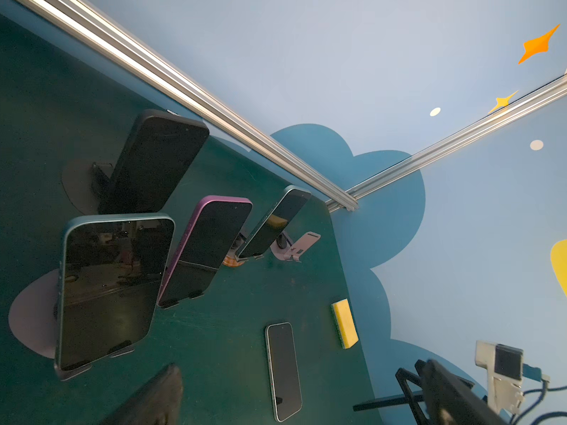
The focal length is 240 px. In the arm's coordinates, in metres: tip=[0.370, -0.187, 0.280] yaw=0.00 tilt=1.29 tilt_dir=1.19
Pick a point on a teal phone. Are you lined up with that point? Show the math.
Teal phone: pixel (110, 290)
Going straight down, the gripper lands at: (77, 408)
Gap right in the picture ≈ -0.038 m, ignoring height (the point only appears right of the landing spot because of the viewpoint)
Gap up in the picture ≈ 0.066 m
Picture right, in the arm's axes = (cos(yaw), sin(yaw)) = (cos(0.00), sin(0.00)) = (1.000, 0.000)
Picture up, in the arm's axes = (-sin(yaw), cos(yaw)) = (0.000, 1.000)
Move = gap right * picture right + gap up * picture up = -0.038 * (1.000, 0.000) + 0.066 * (0.000, 1.000) = (-0.038, 0.066) m
Goal = tip + move = (0.370, -0.187) + (-0.038, 0.066) = (0.332, -0.121) m
Length of the move = sqrt((-0.038)^2 + 0.066^2) = 0.076 m
Lined up (within 0.02 m)? 0.076 >= 0.02, so no
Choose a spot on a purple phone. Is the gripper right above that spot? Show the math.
Purple phone: pixel (206, 250)
Going straight down, the gripper lands at: (77, 408)
Gap right in the picture ≈ 0.025 m
Gap up in the picture ≈ 0.129 m
Picture right, in the arm's axes = (cos(yaw), sin(yaw)) = (cos(0.00), sin(0.00)) = (1.000, 0.000)
Picture up, in the arm's axes = (-sin(yaw), cos(yaw)) = (0.000, 1.000)
Move = gap right * picture right + gap up * picture up = 0.025 * (1.000, 0.000) + 0.129 * (0.000, 1.000) = (0.025, 0.129) m
Goal = tip + move = (0.370, -0.187) + (0.025, 0.129) = (0.395, -0.058) m
Length of the move = sqrt(0.025^2 + 0.129^2) = 0.131 m
Lined up (within 0.02 m)? 0.131 >= 0.02, so no
